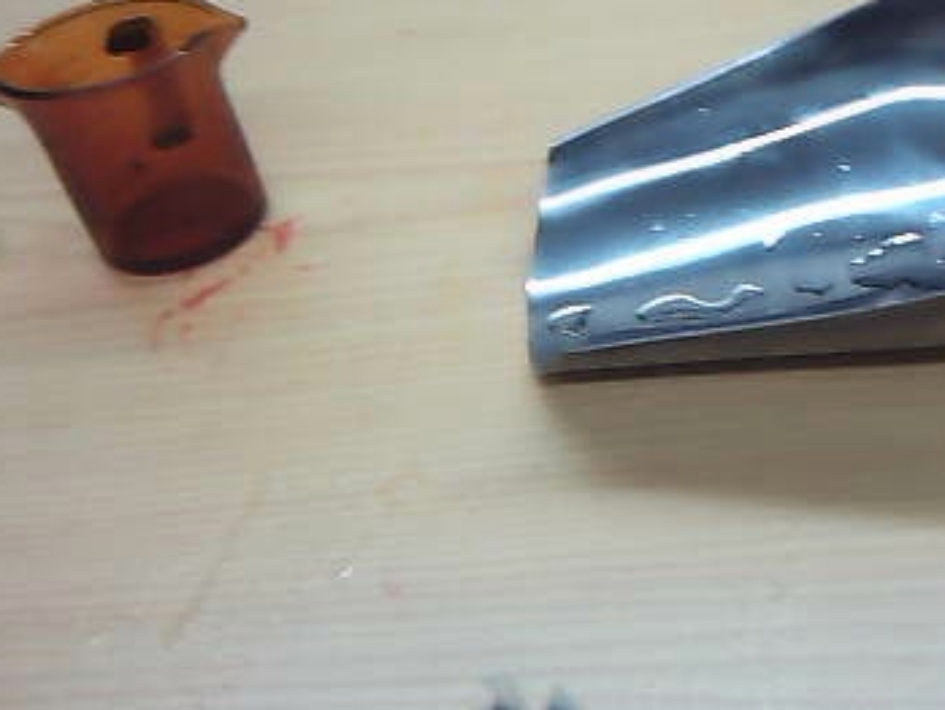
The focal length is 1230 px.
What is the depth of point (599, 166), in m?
0.33
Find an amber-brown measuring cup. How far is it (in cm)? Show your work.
Pixel: (174, 193)
Opposite edges: (71, 10), (248, 233)
Size in pixels = sqrt((248 - 71)^2 + (233 - 10)^2) = 285 px
True size ≈ 7.9 cm
Depth = focal length * true size / size in pixels = 1230 * 7.9 / 285 = 34.1 cm
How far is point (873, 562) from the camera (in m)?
0.24
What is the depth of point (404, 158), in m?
0.39
